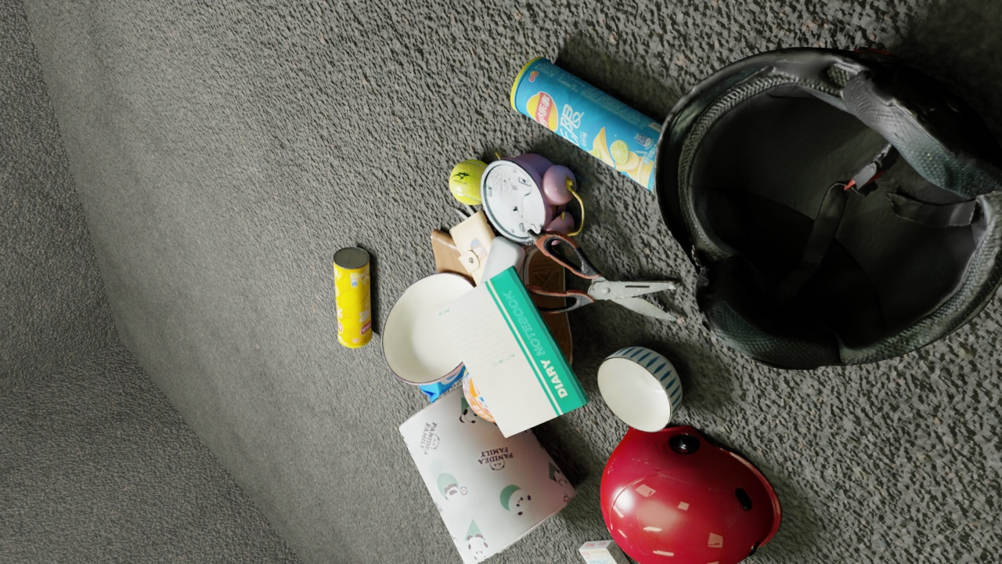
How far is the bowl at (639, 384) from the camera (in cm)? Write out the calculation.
Endpoints: (598, 388), (682, 388)
Physical size ≈ 11.2 cm
Size in the image = 682 - 598 = 84 px
Focal length ≈ 720 px
Depth = focal length * physical size / size in the image = 720 * 11.2 / 84 = 96.0 cm
